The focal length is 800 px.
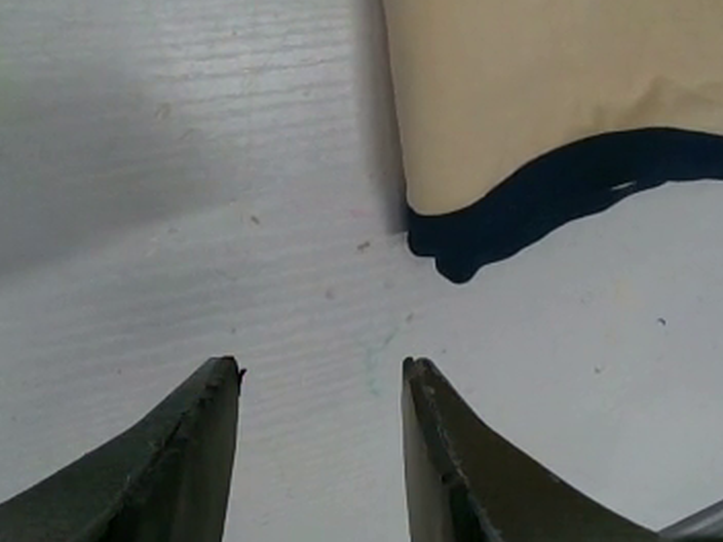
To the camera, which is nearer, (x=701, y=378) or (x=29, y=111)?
(x=29, y=111)

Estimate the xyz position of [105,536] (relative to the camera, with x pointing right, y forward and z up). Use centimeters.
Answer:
(-2.3, 7.3, -2.4)

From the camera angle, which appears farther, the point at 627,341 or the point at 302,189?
the point at 627,341

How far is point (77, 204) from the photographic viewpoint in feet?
0.558

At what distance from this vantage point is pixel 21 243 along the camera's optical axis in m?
0.168

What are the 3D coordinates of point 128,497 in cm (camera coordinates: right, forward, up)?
(-2.4, 8.5, -2.4)

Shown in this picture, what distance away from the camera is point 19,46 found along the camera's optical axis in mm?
150

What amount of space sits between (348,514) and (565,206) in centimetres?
12.0

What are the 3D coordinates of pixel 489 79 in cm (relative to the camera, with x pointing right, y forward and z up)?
(3.1, 19.1, 4.6)

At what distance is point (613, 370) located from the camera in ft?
0.968

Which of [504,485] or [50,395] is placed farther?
[50,395]

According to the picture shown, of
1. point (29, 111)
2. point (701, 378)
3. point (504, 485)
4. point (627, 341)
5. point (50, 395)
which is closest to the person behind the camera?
point (504, 485)

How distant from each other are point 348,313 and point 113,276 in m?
0.066

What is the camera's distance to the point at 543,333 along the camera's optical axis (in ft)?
0.871

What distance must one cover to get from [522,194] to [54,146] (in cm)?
11.6

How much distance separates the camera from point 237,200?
0.188m

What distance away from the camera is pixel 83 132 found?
163 millimetres

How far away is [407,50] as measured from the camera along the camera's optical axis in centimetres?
18.0

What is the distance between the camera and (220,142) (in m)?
0.179

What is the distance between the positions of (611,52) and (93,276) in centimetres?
14.2

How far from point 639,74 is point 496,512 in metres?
0.167

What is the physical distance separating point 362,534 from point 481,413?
0.184 ft

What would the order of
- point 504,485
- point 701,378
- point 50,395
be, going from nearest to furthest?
point 504,485, point 50,395, point 701,378
